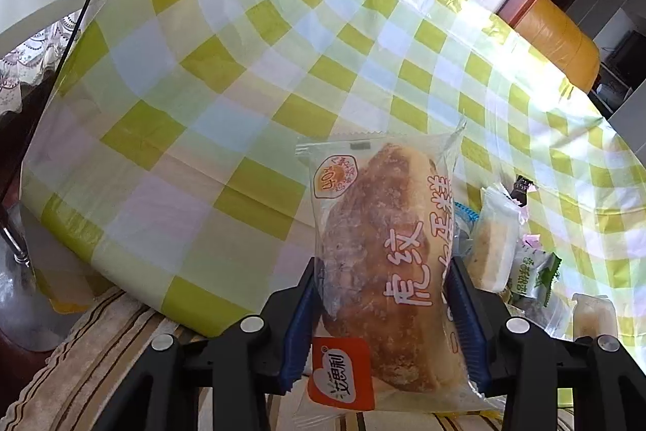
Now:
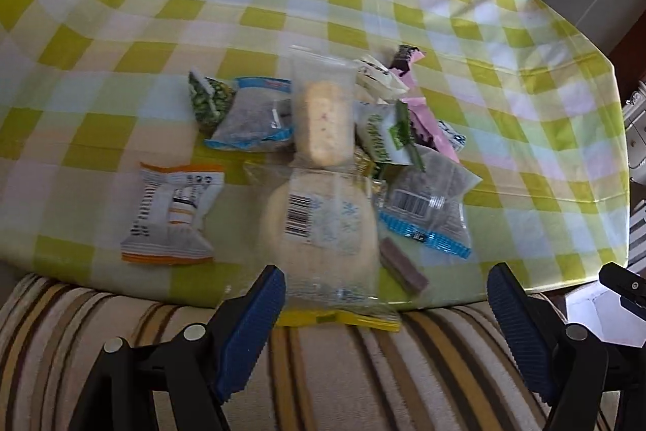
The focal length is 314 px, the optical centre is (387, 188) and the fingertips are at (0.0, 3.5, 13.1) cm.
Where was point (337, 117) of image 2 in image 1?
[505, 255]
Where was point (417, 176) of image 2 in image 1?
[537, 308]
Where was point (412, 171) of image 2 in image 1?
[535, 303]
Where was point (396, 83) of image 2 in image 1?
[517, 214]
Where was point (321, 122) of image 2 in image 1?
[494, 257]
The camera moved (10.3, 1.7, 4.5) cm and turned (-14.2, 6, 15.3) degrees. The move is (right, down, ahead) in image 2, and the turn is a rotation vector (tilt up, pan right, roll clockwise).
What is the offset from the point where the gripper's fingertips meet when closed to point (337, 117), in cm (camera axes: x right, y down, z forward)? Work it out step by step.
Same point in image 1: (505, 255)
Lens distortion: too large to triangulate
Estimated depth ≈ 19.9 cm
Right of the camera = (x - centre x) · depth / focal length = (337 - 387) · 19.9 / 314 = -3.2 cm
Down from the camera = (y - centre y) · depth / focal length = (117 - 188) · 19.9 / 314 = -4.5 cm
Offset = (right, down, depth) - fingertips = (-3.2, -4.5, 19.9) - (0.0, 3.5, 13.1) = (-3.2, -8.0, 6.8) cm
Is that point where the fingertips would close? no
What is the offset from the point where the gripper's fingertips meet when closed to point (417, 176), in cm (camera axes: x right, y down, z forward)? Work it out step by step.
Same point in image 1: (537, 308)
Lens distortion: too large to triangulate
Estimated depth ≈ 22.8 cm
Right of the camera = (x - centre x) · depth / focal length = (417 - 387) · 22.8 / 314 = 2.2 cm
Down from the camera = (y - centre y) · depth / focal length = (176 - 188) · 22.8 / 314 = -0.9 cm
Offset = (right, down, depth) - fingertips = (2.2, -0.9, 22.8) - (0.0, 3.5, 13.1) = (2.2, -4.4, 9.7) cm
Is that point where the fingertips would close? no
